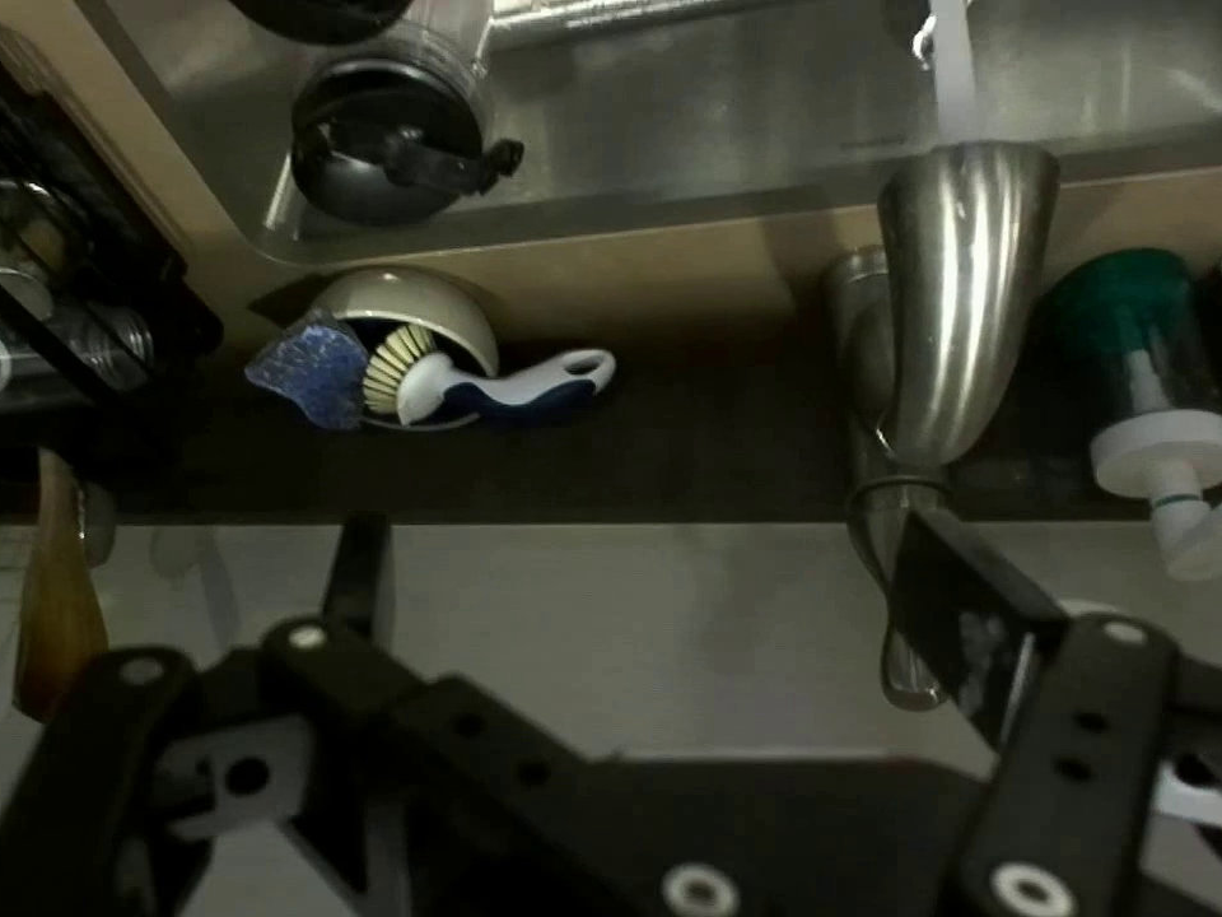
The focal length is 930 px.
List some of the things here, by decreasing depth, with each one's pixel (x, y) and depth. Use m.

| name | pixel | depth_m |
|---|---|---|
| blue white dish brush | [409, 378] | 0.573 |
| blue sponge | [320, 364] | 0.565 |
| beige bowl | [393, 294] | 0.560 |
| metal faucet | [929, 324] | 0.289 |

